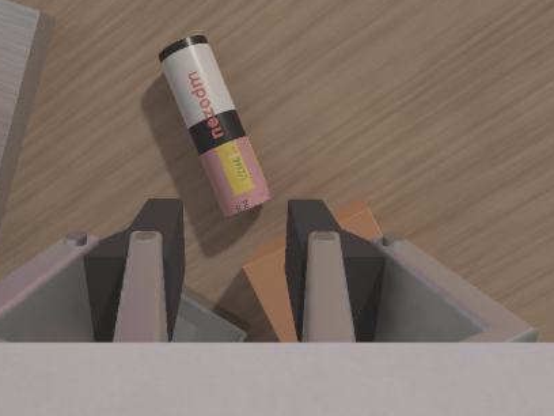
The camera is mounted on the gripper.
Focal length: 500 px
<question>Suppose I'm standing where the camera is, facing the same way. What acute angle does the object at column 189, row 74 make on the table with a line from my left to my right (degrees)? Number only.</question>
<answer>68</answer>
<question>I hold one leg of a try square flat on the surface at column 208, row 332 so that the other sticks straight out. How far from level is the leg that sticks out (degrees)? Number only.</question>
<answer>90</answer>
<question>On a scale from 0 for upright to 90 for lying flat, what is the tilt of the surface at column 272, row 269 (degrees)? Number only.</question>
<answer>90</answer>
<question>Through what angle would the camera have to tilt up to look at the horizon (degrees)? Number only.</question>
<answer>81</answer>
